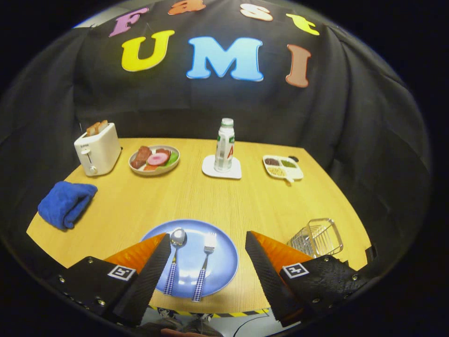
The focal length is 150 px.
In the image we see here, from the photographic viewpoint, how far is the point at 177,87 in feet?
1.94

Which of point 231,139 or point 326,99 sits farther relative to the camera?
point 326,99

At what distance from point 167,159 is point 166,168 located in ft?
0.19

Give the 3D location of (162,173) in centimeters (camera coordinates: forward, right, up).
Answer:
(48.7, -20.6, -1.6)

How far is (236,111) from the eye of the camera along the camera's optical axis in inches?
26.81

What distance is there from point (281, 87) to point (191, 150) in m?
0.56

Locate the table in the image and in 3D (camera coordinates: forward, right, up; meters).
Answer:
(196, 197), at (0.408, -0.076, -0.089)

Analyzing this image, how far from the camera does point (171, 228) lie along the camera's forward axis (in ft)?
0.94

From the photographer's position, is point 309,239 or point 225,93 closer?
point 309,239

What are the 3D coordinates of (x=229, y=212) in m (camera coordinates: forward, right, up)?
(0.366, 0.014, -0.125)

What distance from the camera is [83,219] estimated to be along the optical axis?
252mm

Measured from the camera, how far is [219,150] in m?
0.49

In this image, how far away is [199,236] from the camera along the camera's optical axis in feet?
0.93

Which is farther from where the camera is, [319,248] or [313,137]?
[313,137]

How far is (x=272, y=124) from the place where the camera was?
727 millimetres

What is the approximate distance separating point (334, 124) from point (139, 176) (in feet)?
3.30

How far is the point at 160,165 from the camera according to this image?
498 mm

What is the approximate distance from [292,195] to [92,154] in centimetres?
67.3
